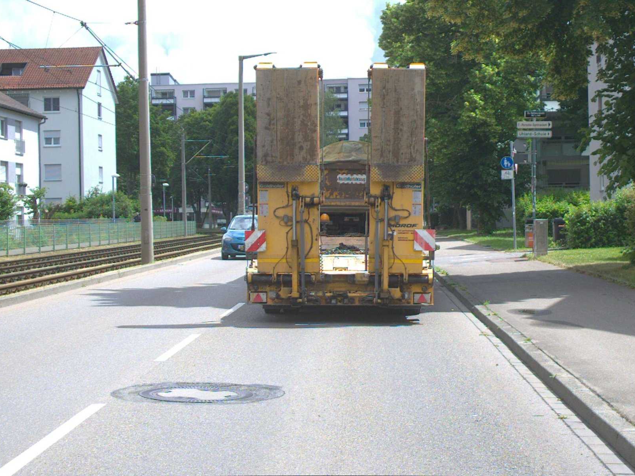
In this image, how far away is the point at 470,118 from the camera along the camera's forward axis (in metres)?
70.4

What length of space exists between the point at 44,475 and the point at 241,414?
2583 millimetres

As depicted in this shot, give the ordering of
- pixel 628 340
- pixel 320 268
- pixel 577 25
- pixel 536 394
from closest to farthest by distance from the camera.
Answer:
1. pixel 536 394
2. pixel 628 340
3. pixel 320 268
4. pixel 577 25

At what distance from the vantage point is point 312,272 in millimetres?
17851

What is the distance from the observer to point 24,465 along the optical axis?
802 cm

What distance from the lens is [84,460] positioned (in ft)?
26.9

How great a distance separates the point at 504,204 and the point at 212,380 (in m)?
61.0

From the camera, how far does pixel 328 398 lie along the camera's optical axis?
11.1 m

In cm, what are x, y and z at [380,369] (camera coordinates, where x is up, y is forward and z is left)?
(-126, 1308, -60)

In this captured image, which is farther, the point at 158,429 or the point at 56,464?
the point at 158,429

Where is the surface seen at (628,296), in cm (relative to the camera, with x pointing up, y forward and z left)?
(-93, 2159, -494)

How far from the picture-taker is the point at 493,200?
71.2 metres

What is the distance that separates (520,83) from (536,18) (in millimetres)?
43741

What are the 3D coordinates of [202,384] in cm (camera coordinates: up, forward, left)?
(-129, 1198, 101)

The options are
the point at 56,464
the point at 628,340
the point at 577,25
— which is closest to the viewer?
the point at 56,464

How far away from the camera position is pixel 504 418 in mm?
10136

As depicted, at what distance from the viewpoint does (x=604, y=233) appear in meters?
45.1

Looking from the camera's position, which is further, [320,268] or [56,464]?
[320,268]

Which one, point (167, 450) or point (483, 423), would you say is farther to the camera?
point (483, 423)

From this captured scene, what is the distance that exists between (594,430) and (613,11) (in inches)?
618

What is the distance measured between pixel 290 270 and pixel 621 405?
8343 mm

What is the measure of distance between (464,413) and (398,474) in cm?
237

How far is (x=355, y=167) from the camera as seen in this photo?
28.9 meters
